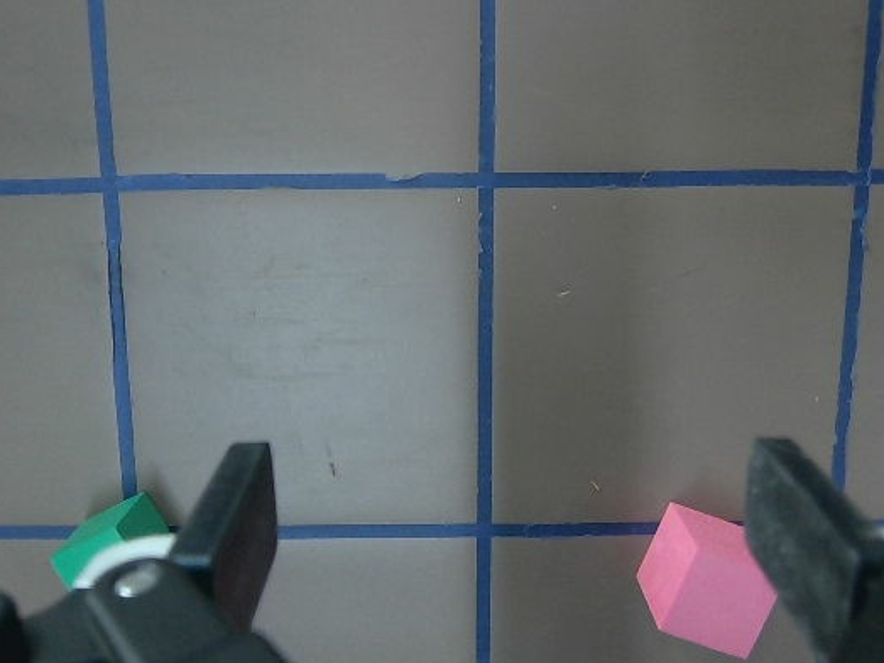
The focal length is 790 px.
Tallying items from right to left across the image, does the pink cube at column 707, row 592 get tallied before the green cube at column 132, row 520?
yes
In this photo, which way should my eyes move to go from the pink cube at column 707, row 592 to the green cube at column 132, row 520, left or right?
left
